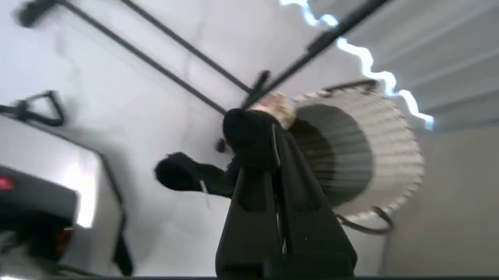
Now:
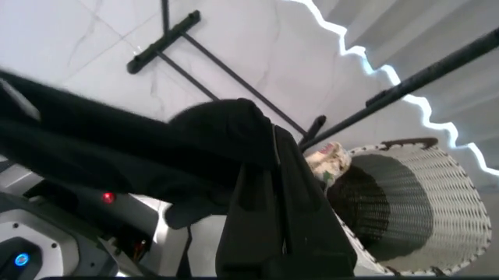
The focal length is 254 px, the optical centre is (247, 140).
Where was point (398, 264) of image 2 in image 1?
[343, 210]
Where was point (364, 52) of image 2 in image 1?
[306, 2]
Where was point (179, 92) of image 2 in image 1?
[98, 51]
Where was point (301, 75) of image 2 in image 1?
[240, 26]
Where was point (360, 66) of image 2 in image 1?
[301, 16]
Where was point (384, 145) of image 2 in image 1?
[326, 92]
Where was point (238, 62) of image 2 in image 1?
[167, 13]
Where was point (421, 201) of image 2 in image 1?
[363, 148]
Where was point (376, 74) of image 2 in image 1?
[319, 24]
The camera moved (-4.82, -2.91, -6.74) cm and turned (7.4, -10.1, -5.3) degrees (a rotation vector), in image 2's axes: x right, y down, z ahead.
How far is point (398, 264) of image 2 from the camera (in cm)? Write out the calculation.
Match in image 1: (343, 210)
Lens distortion: small
Without the rotation = (343, 210) rotated by (-7.4, 10.1, 5.3) degrees = (395, 267)
Disparity in x = 395 − 398 = -3 px, too small to triangulate
Estimated depth ≈ 63.5 cm
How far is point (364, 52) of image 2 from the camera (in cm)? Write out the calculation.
Match in image 1: (306, 2)
Lens distortion: small
Without the rotation = (306, 2) rotated by (-7.4, 10.1, 5.3) degrees = (362, 43)
Disparity in y = 43 − 52 = -9 px, too small to triangulate
Estimated depth ≈ 130.0 cm
